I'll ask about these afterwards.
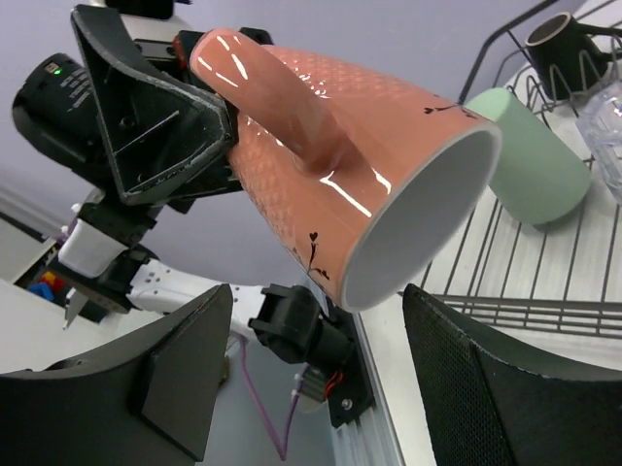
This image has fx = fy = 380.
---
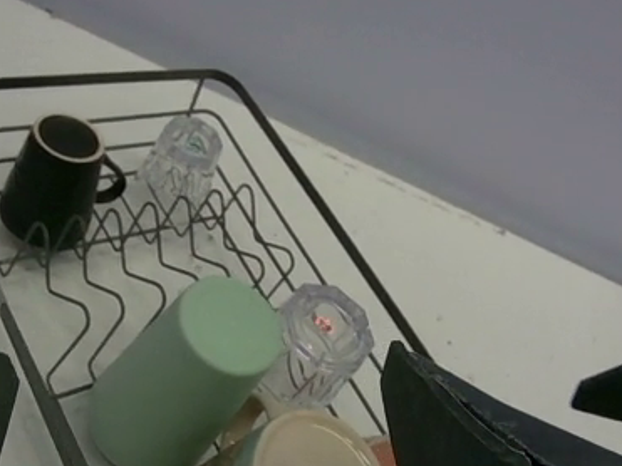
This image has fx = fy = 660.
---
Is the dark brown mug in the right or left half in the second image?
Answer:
Left.
